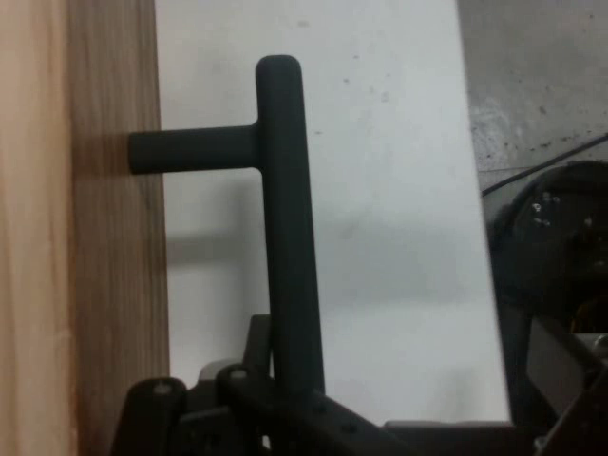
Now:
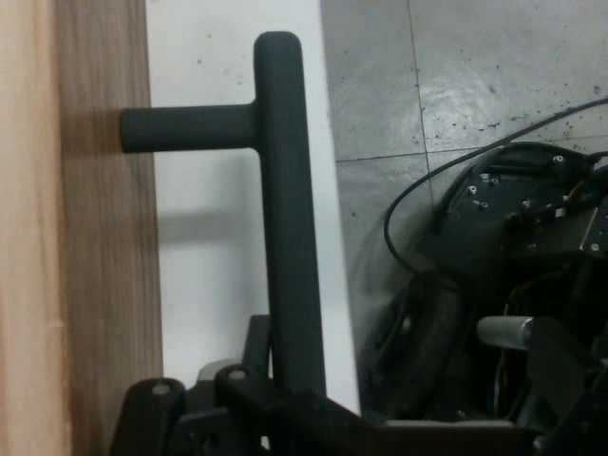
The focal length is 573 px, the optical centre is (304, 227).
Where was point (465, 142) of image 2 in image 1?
[516, 161]
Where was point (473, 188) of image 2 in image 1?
[537, 206]
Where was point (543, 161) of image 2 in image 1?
[602, 180]
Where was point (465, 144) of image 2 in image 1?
[516, 164]
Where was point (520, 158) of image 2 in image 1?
[581, 176]
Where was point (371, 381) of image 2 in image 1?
hidden
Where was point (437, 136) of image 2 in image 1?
[489, 155]
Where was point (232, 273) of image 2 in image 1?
[384, 277]
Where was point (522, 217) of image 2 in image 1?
[585, 235]
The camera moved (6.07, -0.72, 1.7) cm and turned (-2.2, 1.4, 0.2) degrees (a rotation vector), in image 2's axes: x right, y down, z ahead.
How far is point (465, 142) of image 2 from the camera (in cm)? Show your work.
In image 1: (516, 161)
Lens distortion: small
Corrected for the turn = (516, 161) rotated by (2.2, -1.4, -0.2) degrees = (501, 139)
Parallax in x = 501 − 465 = 36 px
Pixels from centre = 501 − 304 = 197 px
Depth = (focal length × move right − pixels from centre × move ahead) ÷ parallax = (573 × 6.07 − 197 × 1.7) ÷ 36 = (3478.11 − 334.9) ÷ 36 = 3143.21 ÷ 36 = 87.3 cm
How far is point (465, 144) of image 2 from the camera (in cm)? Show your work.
In image 1: (516, 164)
Lens distortion: small
Corrected for the turn = (516, 164) rotated by (2.2, -1.4, -0.2) degrees = (501, 142)
Parallax in x = 501 − 465 = 36 px
Pixels from centre = 501 − 304 = 197 px
Depth = (focal length × move right − pixels from centre × move ahead) ÷ parallax = (573 × 6.07 − 197 × 1.7) ÷ 36 = (3478.11 − 334.9) ÷ 36 = 3143.21 ÷ 36 = 87.3 cm
